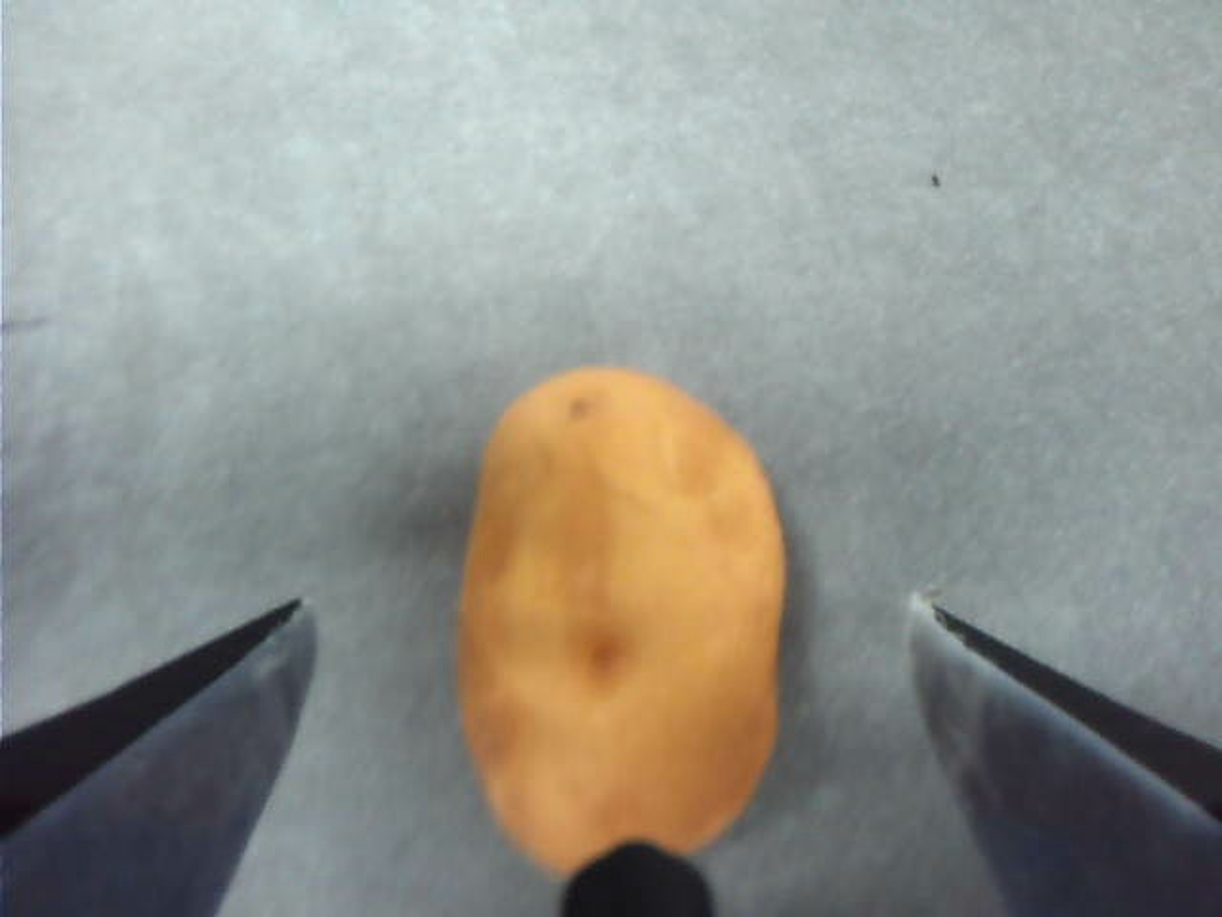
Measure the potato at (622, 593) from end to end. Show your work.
True span ≈ 8.2 cm
Edges: (609, 847), (634, 372)
Span in pixels = √((634 - 609)² + (847 - 372)²) = 476 px
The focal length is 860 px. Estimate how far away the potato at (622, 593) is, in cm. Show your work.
Distance = focal length · true span / span in pixels = 860 · 8.2 / 476 = 14.8 cm
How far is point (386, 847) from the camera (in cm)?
17.5
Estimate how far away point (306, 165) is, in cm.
23.4
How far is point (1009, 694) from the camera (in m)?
0.11
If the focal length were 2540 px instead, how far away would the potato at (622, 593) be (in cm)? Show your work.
Distance = focal length · true span / span in pixels = 2540 · 8.2 / 476 = 43.8 cm
